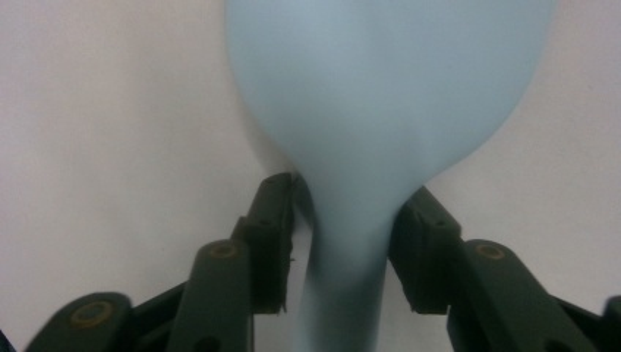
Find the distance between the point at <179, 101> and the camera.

10.5 cm

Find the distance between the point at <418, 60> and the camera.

7.4 cm

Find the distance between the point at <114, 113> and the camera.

10.5 cm

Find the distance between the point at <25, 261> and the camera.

11.4 cm

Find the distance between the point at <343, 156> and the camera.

7.8 cm

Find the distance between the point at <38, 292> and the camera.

11.6 cm

